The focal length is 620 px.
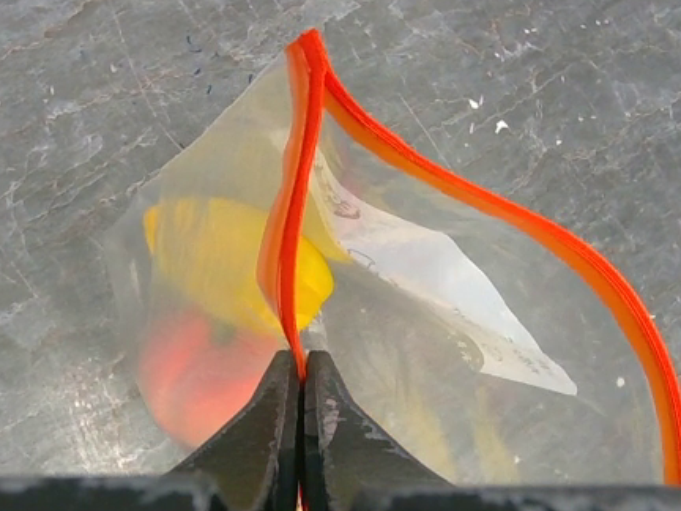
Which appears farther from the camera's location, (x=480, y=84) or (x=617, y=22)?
(x=617, y=22)

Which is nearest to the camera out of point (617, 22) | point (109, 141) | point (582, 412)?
point (109, 141)

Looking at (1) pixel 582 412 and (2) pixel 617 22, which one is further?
(2) pixel 617 22

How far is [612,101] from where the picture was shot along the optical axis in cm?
46.9

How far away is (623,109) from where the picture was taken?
0.471 metres

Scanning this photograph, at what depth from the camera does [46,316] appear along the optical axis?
0.357 m

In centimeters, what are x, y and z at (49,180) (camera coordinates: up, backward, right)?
(4.5, -36.6, -17.6)

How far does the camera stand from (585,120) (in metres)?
0.462

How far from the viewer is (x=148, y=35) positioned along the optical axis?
0.391m

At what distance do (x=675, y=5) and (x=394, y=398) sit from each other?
14.73 inches

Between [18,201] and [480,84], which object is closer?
[18,201]

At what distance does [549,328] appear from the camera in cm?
44.4

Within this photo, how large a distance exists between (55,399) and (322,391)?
0.299m

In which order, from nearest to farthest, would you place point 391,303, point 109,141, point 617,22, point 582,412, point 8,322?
point 8,322 → point 109,141 → point 391,303 → point 582,412 → point 617,22

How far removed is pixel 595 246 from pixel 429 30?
0.637 feet

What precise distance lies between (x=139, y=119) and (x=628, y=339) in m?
0.378

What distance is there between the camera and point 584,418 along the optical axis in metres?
0.441

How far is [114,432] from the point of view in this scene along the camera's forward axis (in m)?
0.359

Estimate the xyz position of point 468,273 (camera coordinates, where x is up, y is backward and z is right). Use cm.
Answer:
(-1.3, -43.2, 8.9)

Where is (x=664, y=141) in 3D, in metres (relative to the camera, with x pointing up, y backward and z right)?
(0.086, -0.477, 0.244)

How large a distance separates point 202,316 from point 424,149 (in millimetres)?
188

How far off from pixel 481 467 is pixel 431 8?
321mm

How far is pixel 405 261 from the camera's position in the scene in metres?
0.418
